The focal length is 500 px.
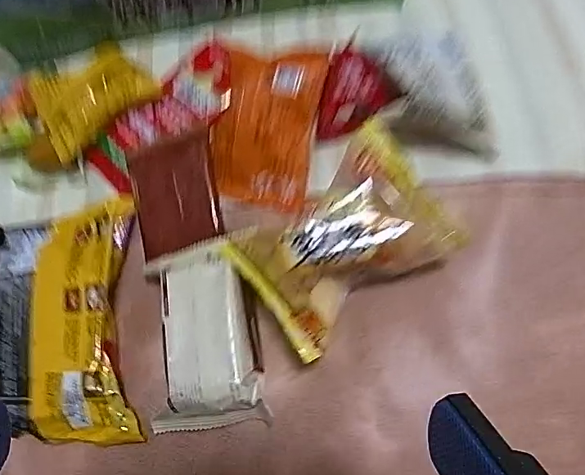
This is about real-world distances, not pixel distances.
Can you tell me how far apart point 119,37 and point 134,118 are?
9.3cm

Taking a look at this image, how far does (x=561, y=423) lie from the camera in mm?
262

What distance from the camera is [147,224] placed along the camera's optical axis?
0.31m

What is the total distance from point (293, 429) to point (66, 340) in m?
0.15

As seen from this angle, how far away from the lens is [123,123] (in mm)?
347

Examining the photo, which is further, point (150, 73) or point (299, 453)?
point (150, 73)

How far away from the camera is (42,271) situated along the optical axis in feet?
1.01

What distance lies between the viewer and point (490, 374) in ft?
0.90

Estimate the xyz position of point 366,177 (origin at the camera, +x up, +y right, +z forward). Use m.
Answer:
(0.034, 0.042, 0.287)

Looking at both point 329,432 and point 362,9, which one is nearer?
point 329,432

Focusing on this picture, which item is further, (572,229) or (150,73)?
(150,73)

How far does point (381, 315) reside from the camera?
29.0 cm

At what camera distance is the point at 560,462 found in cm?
25.6

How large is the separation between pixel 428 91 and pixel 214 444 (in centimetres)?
26.0

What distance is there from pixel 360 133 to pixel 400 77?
5.9 cm

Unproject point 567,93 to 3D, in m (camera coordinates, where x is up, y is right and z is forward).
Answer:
(0.103, 0.201, 0.317)

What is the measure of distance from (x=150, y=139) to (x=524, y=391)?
11.58 inches

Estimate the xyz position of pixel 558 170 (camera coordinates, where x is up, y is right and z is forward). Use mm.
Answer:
(45, 178, 301)

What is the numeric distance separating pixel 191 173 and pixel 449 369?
0.20 meters

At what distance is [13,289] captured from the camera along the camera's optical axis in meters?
0.30

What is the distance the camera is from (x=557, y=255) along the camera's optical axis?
11.36 inches
